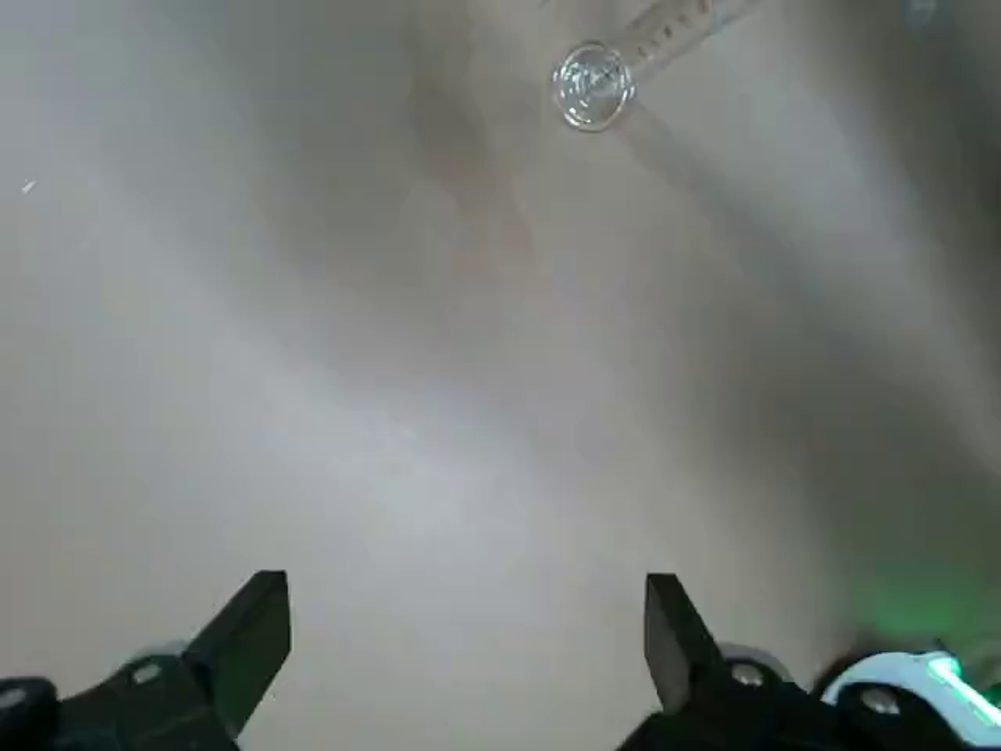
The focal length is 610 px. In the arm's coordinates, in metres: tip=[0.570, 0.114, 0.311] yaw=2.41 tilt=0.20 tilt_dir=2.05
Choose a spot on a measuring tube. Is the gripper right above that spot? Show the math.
Measuring tube: pixel (596, 79)
Where the gripper would land: (421, 371)
Offset right in the picture ≈ 0.132 m
Offset up in the picture ≈ 0.210 m
Picture right, in the arm's axes = (cos(yaw), sin(yaw)) = (cos(2.41), sin(2.41)) = (-0.744, 0.668)
Picture up, in the arm's axes = (-sin(yaw), cos(yaw)) = (-0.668, -0.744)
Move = offset right × picture right + offset up × picture up = 0.132 × (-0.744, 0.668) + 0.210 × (-0.668, -0.744) = (-0.238, -0.068) m
Goal = tip + move = (0.570, 0.114) + (-0.238, -0.068) = (0.332, 0.046) m
Distance to move = √((-0.238)² + (-0.068)²) = 0.248 m
Lined up (within 0.02 m)? 0.248 ≥ 0.02, so no
